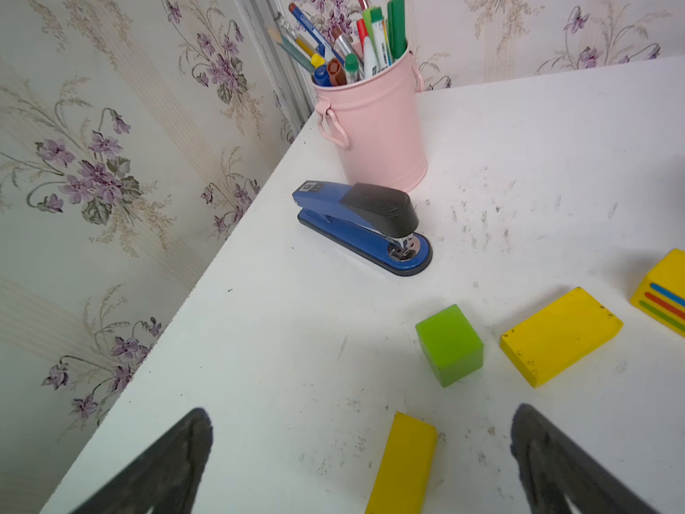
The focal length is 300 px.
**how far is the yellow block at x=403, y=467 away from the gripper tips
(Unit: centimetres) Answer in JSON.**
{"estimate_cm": 9.1}

